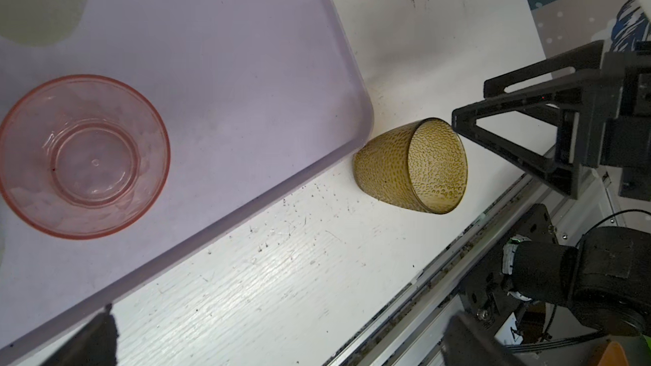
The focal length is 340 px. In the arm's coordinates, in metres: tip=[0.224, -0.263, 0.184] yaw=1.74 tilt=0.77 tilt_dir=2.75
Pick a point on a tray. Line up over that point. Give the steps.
Tray: at (210, 23)
Where the gripper would land: (167, 247)
Error right in the picture ≈ 0.025 m
Error up in the picture ≈ 0.166 m
Picture right, in the arm's axes = (cos(yaw), sin(yaw)) = (cos(1.74), sin(1.74)) = (-0.168, 0.986)
Picture up, in the arm's axes = (-sin(yaw), cos(yaw)) = (-0.986, -0.168)
Move = error right × picture right + error up × picture up = 0.025 × (-0.168, 0.986) + 0.166 × (-0.986, -0.168) = (-0.168, -0.003) m
Goal = tip + move = (0.224, -0.263) + (-0.168, -0.003) = (0.056, -0.266) m
Distance to move = √((-0.168)² + (-0.003)²) = 0.168 m
Lined up to begin with (within 0.02 m)? 0.168 ≥ 0.02, so no
